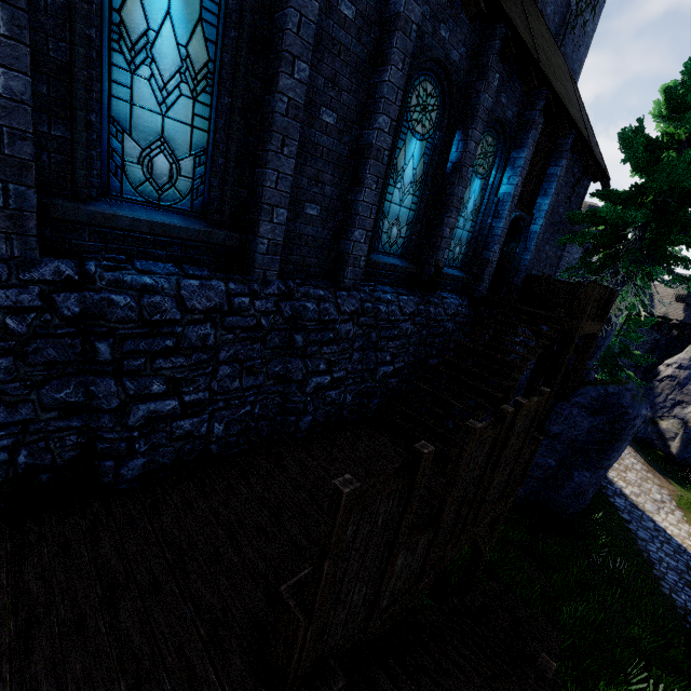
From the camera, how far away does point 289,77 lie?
15.6ft

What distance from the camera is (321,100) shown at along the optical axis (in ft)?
18.5

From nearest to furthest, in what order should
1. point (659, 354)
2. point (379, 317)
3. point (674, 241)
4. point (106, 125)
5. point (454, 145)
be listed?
point (106, 125), point (379, 317), point (454, 145), point (674, 241), point (659, 354)

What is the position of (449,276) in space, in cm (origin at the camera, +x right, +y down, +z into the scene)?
(299, -197, 993)

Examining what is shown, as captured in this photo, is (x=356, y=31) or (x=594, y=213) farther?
(x=594, y=213)

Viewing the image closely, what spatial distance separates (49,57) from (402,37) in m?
5.05

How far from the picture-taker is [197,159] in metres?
4.81

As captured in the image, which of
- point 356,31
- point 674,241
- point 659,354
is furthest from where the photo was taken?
point 659,354

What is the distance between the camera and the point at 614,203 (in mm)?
13586

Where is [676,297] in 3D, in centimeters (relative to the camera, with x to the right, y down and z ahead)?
(2528, -367, 2639)

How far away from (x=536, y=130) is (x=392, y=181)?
5.58m

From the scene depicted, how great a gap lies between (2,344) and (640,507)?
22709 mm

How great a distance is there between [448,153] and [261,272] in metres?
5.79

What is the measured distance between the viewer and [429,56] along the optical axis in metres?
6.69

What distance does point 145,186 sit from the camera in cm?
452

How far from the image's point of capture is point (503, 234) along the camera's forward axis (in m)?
10.7

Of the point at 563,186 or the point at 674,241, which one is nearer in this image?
the point at 674,241

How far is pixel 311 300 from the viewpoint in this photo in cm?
638

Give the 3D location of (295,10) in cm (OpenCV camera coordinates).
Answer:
(-66, -439, 452)

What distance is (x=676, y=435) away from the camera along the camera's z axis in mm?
22578

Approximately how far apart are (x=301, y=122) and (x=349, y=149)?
1.10 m

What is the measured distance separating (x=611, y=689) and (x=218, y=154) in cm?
1335

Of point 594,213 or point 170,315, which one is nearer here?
point 170,315
